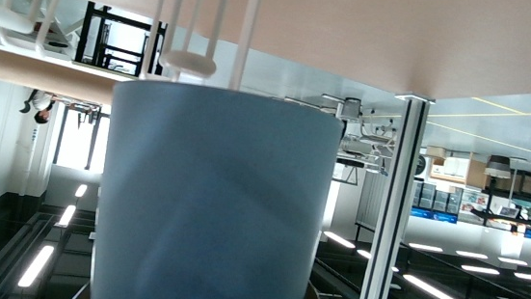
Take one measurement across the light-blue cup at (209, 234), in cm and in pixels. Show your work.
Real span ≈ 6.9 cm
Endpoints: (97, 219), (314, 249)
Span in the image = √((314 − 97)² + (249 − 219)²) = 219 px
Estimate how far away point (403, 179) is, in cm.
77.3
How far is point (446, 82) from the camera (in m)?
0.623
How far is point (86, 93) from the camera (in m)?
0.172
